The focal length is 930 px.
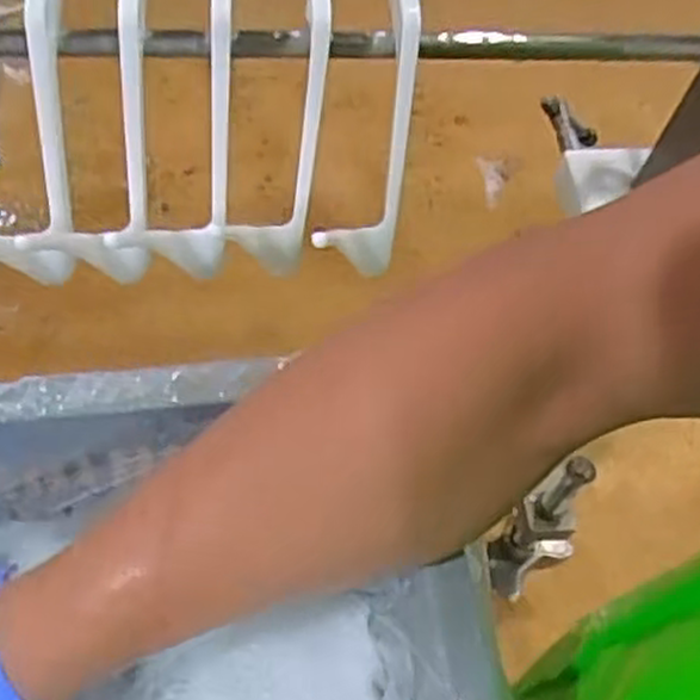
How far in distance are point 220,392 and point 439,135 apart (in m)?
1.562

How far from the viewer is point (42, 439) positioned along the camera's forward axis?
1.172ft

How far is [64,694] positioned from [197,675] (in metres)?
0.082

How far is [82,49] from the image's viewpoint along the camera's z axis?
0.400 m

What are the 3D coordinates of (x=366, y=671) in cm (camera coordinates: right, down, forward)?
(0.6, 13.6, 39.0)

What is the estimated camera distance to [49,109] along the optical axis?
1.292 feet

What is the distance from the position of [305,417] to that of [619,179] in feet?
2.385

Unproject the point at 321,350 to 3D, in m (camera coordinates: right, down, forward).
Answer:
(-0.010, 0.000, 0.290)

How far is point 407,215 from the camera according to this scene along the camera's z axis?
2.007 meters

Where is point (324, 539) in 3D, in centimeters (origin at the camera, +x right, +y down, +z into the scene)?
(-0.9, 6.2, 30.0)

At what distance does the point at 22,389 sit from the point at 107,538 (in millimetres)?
73

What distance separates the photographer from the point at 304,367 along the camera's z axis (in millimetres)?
290

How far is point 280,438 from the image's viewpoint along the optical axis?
289 mm

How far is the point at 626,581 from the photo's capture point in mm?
722

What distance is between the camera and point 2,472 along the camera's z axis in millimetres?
374

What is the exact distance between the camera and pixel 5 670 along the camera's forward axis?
309mm
